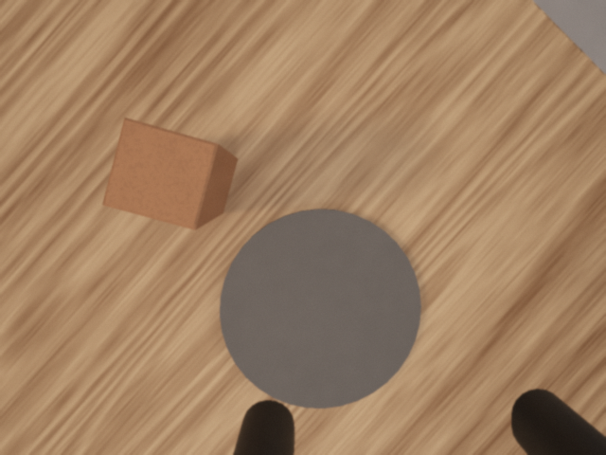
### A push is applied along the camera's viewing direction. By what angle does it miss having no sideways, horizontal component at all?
6 degrees.

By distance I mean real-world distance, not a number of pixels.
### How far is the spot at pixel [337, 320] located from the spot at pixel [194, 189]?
12.6 cm.

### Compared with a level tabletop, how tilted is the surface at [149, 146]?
0 degrees.

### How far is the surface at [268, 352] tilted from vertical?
90 degrees.

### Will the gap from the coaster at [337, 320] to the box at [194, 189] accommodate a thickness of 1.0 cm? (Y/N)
Y.

